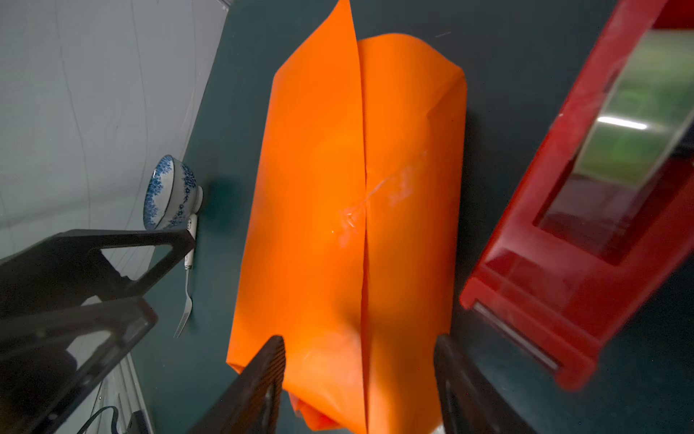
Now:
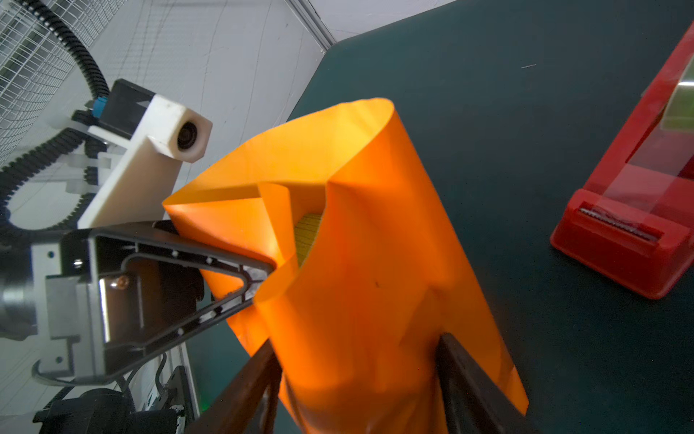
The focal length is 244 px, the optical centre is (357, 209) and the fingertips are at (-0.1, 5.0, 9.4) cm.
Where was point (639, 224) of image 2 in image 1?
[536, 345]
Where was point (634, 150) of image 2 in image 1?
[545, 208]
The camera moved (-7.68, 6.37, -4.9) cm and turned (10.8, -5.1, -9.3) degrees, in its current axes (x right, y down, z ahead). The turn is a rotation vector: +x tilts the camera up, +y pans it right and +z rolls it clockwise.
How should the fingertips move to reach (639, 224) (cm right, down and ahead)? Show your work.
Same point in image 1: (536, 345)
Lens distortion: small
With the camera's turn undone = (536, 345) rotated by (-10.8, 5.1, 9.3) degrees = (570, 466)
Parallax in y = 466 - 224 = 242 px
Pixels from centre = 466 - 209 = 257 px
Depth = (focal length * move down - pixels from centre * move ahead) / parallax = (244 * 6.37 - 257 * (-4.9)) / 242 = (1554.28 - (-1259.3)) / 242 = 2813.58 / 242 = 11.6 cm
Right of the camera = (x - centre x) * depth / focal length = (639 - 357) * 11.6 / 244 = 13.4 cm
Down from the camera = (y - centre y) * depth / focal length = (224 - 209) * 11.6 / 244 = 0.7 cm
Offset = (right, down, depth) - fingertips = (13.4, 0.7, 11.6) - (-0.1, 5.0, 9.4) = (13.5, -4.3, 2.2) cm
Would the fingertips close on that exact spot? no
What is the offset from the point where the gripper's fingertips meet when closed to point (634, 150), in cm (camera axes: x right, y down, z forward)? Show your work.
Same point in image 1: (545, 208)
Lens distortion: small
With the camera's turn undone = (545, 208) rotated by (-10.8, 5.1, 9.3) degrees = (582, 292)
Parallax in y = 292 - 150 = 142 px
Pixels from centre = 292 - 209 = 83 px
Depth = (focal length * move down - pixels from centre * move ahead) / parallax = (244 * 6.37 - 83 * (-4.9)) / 142 = (1554.28 - (-406.7)) / 142 = 1960.98 / 142 = 13.8 cm
Right of the camera ≈ 15.8 cm
Down from the camera ≈ -3.1 cm
Offset = (right, down, depth) - fingertips = (15.8, -3.1, 13.8) - (-0.1, 5.0, 9.4) = (15.9, -8.1, 4.4) cm
Would the fingertips close on that exact spot? no
